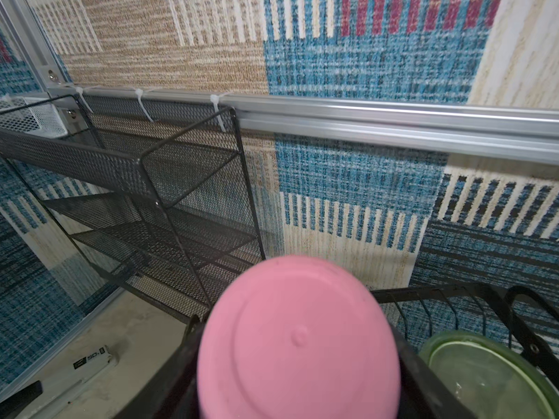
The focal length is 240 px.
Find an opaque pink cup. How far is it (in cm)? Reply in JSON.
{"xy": [299, 355], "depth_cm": 7.0}
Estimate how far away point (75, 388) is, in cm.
38.4
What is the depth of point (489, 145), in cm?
18.5
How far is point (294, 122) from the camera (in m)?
0.239
